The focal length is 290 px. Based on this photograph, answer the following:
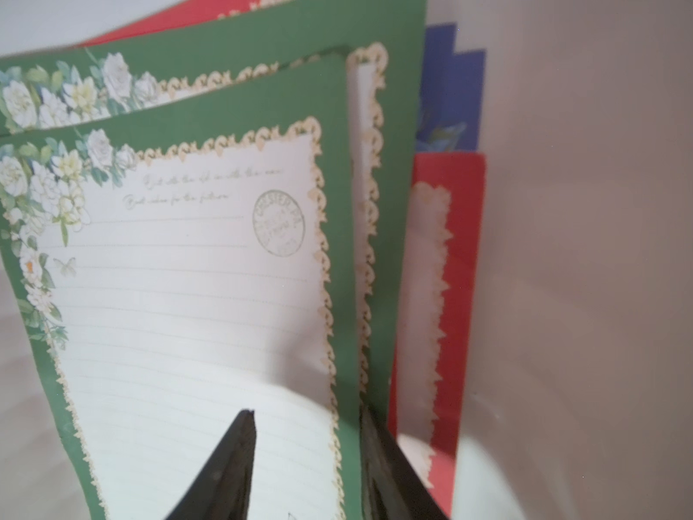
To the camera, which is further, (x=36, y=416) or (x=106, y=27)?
(x=36, y=416)

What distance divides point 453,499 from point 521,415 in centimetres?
3.9

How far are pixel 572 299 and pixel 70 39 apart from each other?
16.6 centimetres

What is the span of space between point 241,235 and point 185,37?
0.056 m

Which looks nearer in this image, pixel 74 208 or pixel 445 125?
pixel 445 125

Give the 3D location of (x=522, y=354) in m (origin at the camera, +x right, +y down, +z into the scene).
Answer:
(0.047, 0.024, 0.086)

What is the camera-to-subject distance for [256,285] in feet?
0.324

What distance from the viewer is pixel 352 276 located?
9.1cm

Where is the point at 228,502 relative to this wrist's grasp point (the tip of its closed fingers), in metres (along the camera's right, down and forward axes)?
(-0.016, 0.003, -0.029)

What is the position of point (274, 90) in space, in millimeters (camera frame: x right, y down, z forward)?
(-20, -44, 78)

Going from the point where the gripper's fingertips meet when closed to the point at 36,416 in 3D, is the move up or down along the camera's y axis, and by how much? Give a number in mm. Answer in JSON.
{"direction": "down", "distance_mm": 30}

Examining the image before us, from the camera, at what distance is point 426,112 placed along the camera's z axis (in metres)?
0.076

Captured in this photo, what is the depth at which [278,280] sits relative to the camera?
0.318 ft

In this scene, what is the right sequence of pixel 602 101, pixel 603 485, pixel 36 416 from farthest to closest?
pixel 36 416
pixel 603 485
pixel 602 101

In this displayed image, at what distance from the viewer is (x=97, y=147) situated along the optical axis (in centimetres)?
9.5

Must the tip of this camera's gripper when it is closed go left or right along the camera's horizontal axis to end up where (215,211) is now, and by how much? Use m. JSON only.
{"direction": "left", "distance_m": 0.032}

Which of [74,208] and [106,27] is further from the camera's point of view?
[74,208]

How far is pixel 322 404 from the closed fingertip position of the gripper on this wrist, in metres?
0.013

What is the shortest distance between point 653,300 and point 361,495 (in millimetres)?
104

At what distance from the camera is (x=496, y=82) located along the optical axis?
0.230 ft

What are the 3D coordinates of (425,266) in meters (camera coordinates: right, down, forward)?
(0.022, 0.002, 0.086)

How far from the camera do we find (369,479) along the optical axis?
72 millimetres

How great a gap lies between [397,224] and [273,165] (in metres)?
0.040

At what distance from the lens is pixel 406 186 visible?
0.266 ft

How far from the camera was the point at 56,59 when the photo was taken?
0.089 metres

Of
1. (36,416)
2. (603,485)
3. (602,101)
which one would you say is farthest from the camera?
(36,416)
